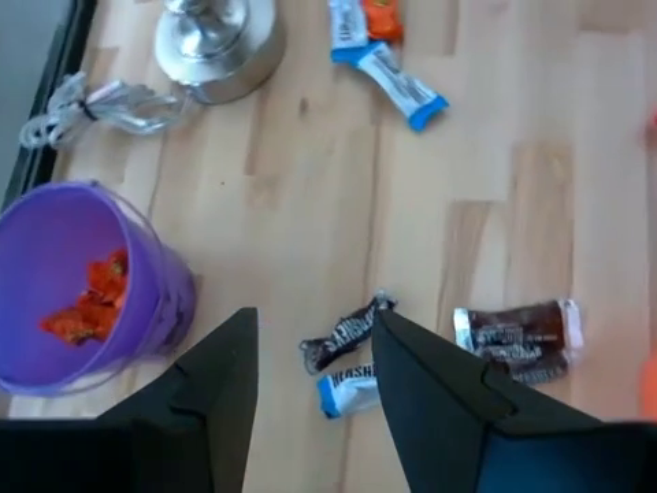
Relative to the camera, the orange-wrapped candy at (78, 323) sits at a depth of 361 mm.
To line the gripper up with the orange-wrapped candy at (78, 323), it needs to move 172 mm left.
